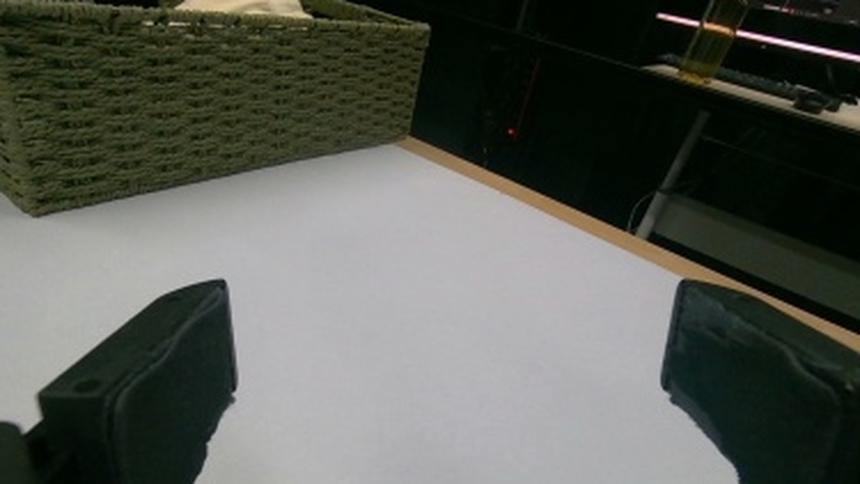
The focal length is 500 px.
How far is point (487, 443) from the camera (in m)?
0.224
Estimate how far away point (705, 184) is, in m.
1.564
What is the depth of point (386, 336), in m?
0.274
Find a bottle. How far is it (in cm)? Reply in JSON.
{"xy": [714, 33], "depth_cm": 108.7}
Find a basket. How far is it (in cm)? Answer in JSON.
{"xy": [173, 97], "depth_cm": 33.4}
